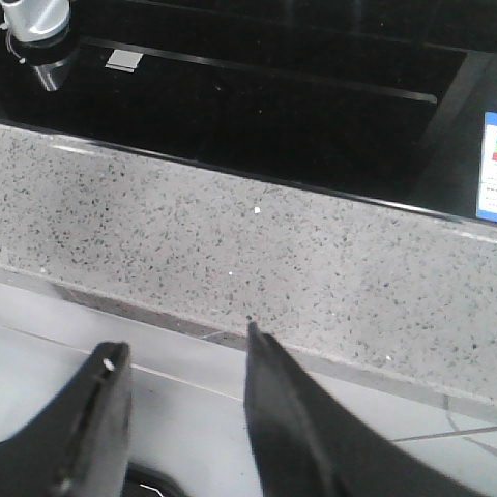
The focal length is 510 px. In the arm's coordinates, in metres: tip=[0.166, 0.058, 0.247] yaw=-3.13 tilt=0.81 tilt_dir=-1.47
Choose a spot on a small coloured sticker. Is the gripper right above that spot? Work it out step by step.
Small coloured sticker: pixel (496, 165)
Going straight down, the gripper lands at: (217, 430)
Gap right in the image: about 0.151 m
Gap up in the image: about 0.125 m
Image right, in the arm's axes = (cos(yaw), sin(yaw)) = (cos(-3.13), sin(-3.13)) = (-1.000, -0.012)
Image up, in the arm's axes = (-sin(yaw), cos(yaw)) = (0.012, -1.000)
Move = gap right * image right + gap up * image up = 0.151 * (-1.000, -0.012) + 0.125 * (0.012, -1.000) = (-0.149, -0.127) m
New position = tip + move = (0.166, 0.058) + (-0.149, -0.127) = (0.017, -0.069) m
Distance to move = sqrt((-0.149)^2 + (-0.127)^2) = 0.196 m
Lined up (within 0.02 m)? 0.196 >= 0.02, so no
